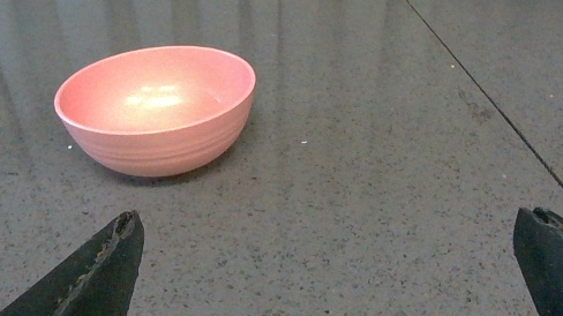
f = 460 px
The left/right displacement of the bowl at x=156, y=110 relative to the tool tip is 10.8 centimetres left.
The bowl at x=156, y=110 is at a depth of 37.5 centimetres.
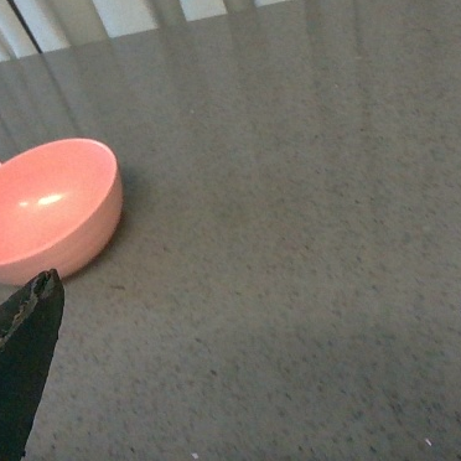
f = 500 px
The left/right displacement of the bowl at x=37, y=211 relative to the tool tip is 15.3 centimetres left.
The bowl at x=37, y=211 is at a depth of 41.9 centimetres.
